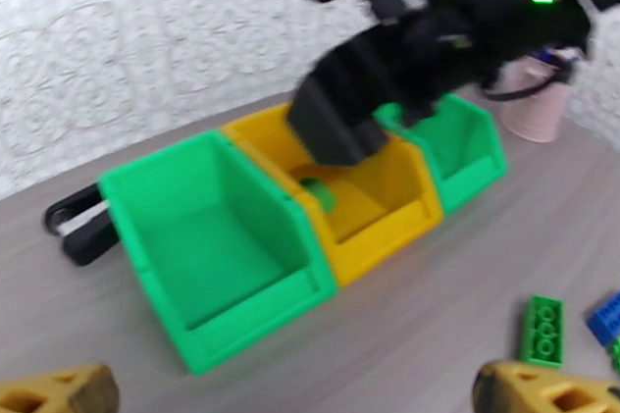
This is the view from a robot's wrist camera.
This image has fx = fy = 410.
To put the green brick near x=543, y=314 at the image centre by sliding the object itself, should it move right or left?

Left

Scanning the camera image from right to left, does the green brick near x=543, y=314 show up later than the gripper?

No

